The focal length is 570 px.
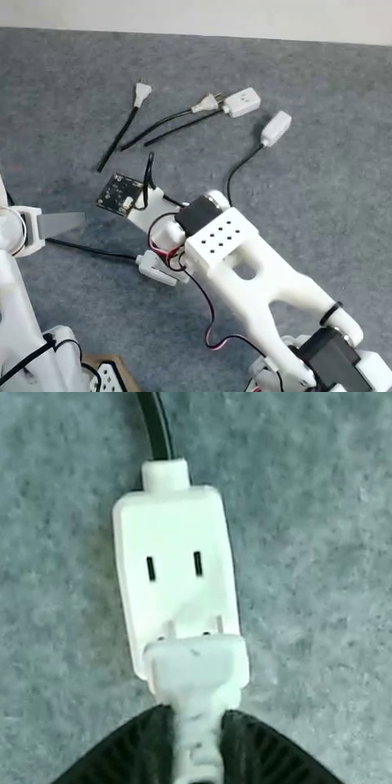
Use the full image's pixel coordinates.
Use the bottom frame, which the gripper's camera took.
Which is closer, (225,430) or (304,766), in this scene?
(304,766)

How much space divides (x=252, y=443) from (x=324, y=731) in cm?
8.8

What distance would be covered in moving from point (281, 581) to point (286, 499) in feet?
0.076

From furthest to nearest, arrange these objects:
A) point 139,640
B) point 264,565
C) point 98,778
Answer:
point 264,565, point 139,640, point 98,778

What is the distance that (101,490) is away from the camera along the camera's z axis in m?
0.158

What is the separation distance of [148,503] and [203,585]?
2.5 cm

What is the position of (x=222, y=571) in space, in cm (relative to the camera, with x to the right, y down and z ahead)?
(0.7, -0.4, 14.1)

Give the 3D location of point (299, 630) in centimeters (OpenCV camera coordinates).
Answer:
(3.0, 1.2, 16.6)

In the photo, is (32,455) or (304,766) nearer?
(304,766)

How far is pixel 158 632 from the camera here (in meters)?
0.140

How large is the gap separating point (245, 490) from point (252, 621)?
3.8 centimetres

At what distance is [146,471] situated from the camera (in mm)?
149

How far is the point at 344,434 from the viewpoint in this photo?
153 millimetres

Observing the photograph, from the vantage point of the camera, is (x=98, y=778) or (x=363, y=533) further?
(x=363, y=533)

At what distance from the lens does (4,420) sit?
0.506ft

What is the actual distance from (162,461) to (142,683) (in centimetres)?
6.5

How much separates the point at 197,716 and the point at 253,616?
5.0 centimetres

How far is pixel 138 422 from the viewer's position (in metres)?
0.153

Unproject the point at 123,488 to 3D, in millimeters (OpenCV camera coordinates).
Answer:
(-19, -27, 158)

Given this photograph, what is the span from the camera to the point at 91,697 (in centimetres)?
17.4

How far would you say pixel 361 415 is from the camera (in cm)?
15.2

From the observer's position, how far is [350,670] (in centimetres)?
16.9

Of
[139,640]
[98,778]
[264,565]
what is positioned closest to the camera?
[98,778]
